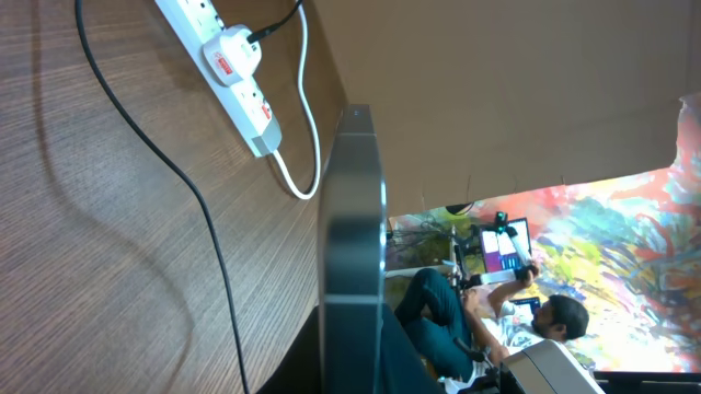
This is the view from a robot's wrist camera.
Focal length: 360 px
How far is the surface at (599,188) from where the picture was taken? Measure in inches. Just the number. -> 95
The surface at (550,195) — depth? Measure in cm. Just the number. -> 250
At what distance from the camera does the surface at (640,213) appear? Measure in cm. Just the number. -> 243
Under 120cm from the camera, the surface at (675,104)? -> yes
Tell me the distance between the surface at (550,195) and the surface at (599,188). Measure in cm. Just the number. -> 31
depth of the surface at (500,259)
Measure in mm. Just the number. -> 2489
